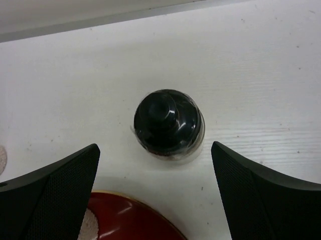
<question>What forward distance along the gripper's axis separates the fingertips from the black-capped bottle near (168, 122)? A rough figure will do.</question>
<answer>6 millimeters.</answer>
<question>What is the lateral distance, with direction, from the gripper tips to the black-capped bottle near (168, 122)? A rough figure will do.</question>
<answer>Right 10 millimeters.</answer>
